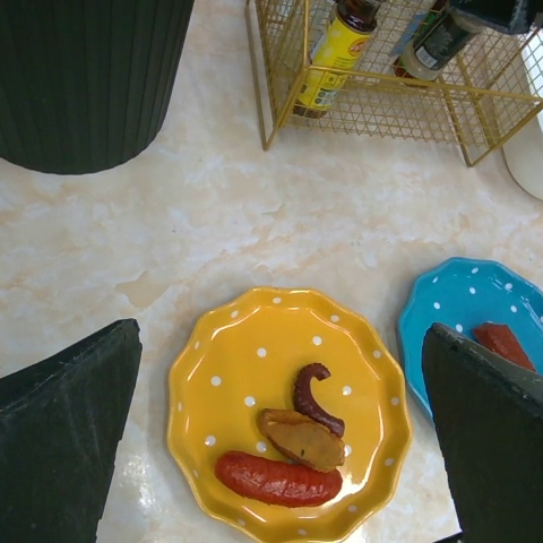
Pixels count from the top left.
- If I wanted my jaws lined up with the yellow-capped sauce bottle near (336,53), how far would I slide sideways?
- 5.0 cm to the right
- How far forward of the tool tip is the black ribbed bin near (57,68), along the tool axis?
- 21.4 cm
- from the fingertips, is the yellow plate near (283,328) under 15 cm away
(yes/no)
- no
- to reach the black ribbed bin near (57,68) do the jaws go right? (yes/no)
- no
